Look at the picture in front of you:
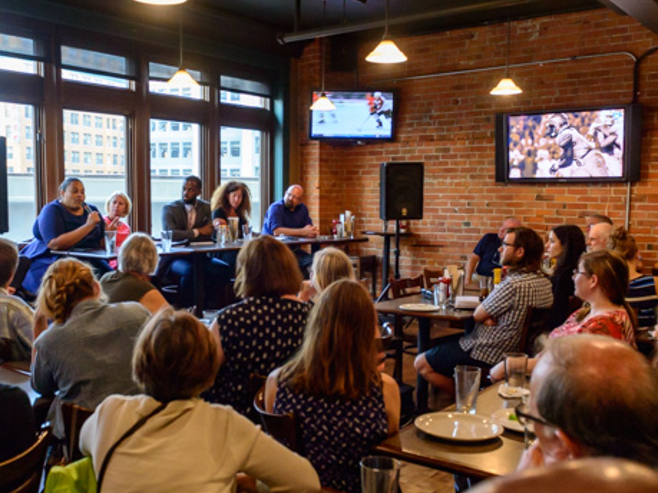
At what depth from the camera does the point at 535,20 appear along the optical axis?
750cm

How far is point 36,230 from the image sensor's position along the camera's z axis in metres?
5.76

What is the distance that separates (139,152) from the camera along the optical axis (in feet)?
23.7

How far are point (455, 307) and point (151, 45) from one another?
4.41 meters

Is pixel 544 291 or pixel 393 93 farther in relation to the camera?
pixel 393 93

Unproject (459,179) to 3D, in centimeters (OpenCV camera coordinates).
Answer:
(146, -74, 799)

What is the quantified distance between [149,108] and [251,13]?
155cm

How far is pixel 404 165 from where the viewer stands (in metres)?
7.50

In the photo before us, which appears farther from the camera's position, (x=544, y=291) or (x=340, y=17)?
(x=340, y=17)

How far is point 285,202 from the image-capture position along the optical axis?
775 cm

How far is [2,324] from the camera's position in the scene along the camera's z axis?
2.99 meters

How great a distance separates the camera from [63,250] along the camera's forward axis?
5615 mm

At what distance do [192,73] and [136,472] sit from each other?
681 cm

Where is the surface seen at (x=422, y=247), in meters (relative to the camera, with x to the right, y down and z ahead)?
(1.08, 0.01, 8.26)

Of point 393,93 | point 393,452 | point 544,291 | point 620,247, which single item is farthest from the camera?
point 393,93

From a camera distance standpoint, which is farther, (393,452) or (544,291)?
(544,291)

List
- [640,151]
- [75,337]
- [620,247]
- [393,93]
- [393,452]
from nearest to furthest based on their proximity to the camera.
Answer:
[393,452], [75,337], [620,247], [640,151], [393,93]

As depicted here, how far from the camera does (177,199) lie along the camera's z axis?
24.6 ft

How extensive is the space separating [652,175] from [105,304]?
5877 mm

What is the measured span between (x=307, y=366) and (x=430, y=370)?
234 cm

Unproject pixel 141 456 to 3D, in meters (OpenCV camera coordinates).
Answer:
(-0.42, 0.47, 1.53)

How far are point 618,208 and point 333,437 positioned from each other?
5808mm

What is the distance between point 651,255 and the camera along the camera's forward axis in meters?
6.97
